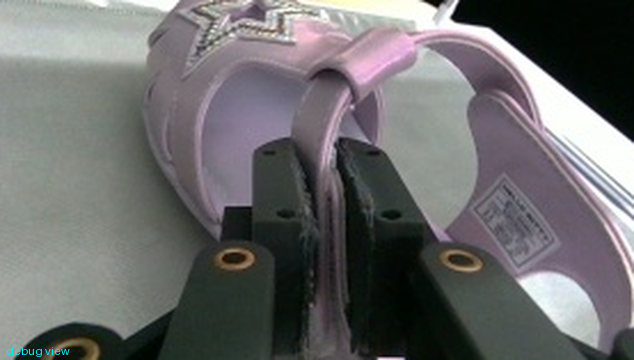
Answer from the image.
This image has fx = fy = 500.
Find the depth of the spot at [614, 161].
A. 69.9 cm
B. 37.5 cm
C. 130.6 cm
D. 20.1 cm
B
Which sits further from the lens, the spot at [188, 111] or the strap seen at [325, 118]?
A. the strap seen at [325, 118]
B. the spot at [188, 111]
B
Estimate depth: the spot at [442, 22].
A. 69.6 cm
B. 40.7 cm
B
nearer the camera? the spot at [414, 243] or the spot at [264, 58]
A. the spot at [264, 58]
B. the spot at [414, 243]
B
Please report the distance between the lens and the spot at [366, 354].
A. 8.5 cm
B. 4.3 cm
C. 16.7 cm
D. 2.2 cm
A
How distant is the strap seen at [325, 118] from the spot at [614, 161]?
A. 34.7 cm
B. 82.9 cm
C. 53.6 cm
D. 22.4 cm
A
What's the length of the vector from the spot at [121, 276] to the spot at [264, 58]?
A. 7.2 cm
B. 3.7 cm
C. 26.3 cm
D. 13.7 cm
A
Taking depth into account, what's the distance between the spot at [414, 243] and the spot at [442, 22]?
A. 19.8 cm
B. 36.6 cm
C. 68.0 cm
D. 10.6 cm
B
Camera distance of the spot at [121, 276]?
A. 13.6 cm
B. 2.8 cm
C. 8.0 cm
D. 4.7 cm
A
